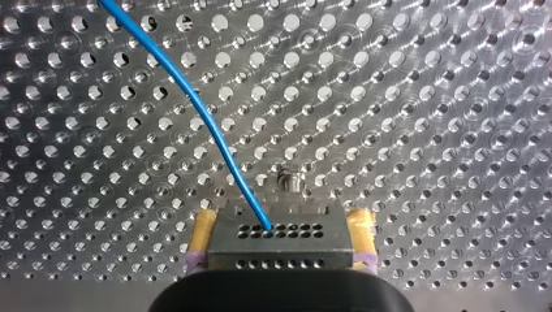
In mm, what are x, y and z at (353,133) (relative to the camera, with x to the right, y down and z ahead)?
(52, -23, 271)

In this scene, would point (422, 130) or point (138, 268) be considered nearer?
point (422, 130)

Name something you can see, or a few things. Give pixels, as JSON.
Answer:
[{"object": "grey metal connector block", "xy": [280, 252]}]

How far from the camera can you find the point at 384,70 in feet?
0.820

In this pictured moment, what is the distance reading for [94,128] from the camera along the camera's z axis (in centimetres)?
27.6

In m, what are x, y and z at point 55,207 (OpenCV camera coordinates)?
(-0.173, 0.031, 0.307)

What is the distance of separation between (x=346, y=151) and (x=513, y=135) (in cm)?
11.2

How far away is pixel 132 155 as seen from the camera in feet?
0.934

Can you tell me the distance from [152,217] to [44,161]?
0.087m

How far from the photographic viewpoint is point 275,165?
28.6cm

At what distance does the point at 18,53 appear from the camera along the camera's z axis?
253mm

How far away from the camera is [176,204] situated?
0.306 meters

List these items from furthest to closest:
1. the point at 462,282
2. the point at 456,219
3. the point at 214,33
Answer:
the point at 462,282 > the point at 456,219 > the point at 214,33

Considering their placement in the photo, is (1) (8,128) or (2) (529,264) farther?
(2) (529,264)

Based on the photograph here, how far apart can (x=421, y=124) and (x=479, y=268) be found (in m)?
0.142

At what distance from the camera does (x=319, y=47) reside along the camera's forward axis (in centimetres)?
24.5

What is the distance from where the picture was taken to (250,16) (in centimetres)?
23.8

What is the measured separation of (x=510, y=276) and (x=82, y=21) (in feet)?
1.213
